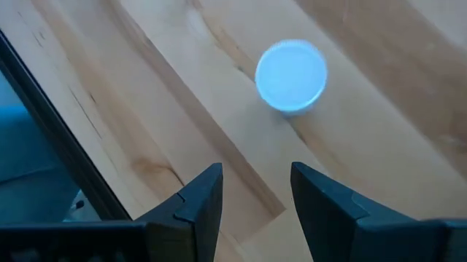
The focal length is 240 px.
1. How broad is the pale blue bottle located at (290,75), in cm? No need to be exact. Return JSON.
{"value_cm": 3}
